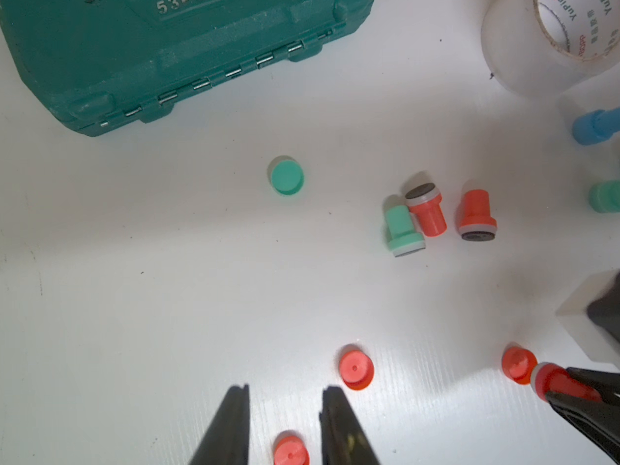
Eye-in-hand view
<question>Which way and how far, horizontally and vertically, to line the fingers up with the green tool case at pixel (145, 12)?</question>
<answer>88 millimeters left and 102 millimeters up</answer>
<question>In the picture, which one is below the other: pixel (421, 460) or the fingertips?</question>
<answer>pixel (421, 460)</answer>
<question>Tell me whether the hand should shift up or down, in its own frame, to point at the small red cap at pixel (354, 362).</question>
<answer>down</answer>
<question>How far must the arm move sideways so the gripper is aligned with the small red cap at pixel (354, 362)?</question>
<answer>52 millimeters right</answer>
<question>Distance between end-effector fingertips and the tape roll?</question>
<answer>~299 millimeters</answer>
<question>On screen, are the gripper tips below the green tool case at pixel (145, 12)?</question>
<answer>yes</answer>
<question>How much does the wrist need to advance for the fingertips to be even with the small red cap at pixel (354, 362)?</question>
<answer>~116 millimeters</answer>
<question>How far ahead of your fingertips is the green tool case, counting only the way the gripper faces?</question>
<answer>~174 millimeters</answer>
